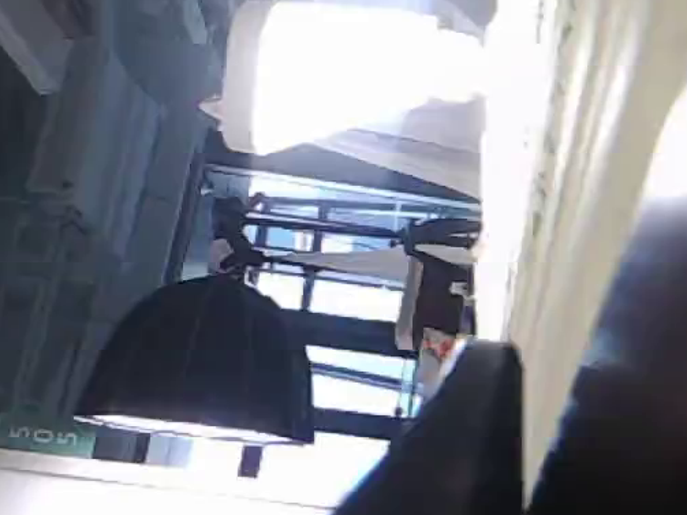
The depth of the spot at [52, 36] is 546 cm.
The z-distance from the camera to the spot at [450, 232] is 295 cm.
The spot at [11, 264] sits 573 cm from the camera.
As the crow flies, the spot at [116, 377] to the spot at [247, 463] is 95 cm.
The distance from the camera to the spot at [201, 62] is 606 cm.
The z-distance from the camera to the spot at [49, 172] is 582 cm.
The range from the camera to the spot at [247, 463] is 497 cm.
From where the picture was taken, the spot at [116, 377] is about 419 cm away.
